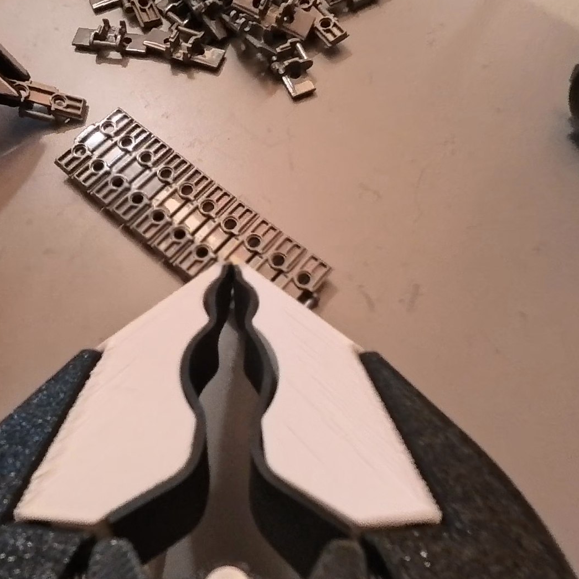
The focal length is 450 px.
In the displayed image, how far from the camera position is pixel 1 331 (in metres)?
0.159

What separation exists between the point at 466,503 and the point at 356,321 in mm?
103

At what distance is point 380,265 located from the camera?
0.587 ft

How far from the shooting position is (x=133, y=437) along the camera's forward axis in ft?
0.237

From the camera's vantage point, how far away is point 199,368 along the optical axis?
0.325ft

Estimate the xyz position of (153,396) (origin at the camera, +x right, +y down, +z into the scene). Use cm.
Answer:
(-2.6, 2.1, 8.1)

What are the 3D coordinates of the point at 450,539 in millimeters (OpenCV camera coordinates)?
(22, 35, 63)

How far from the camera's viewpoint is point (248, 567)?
135 millimetres

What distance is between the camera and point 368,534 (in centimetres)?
6.3

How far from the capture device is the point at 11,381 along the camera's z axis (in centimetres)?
15.2

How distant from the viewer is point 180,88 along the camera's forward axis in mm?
208

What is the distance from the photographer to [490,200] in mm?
193

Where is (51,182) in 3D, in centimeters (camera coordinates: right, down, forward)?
(-10.4, -4.5, 18.5)
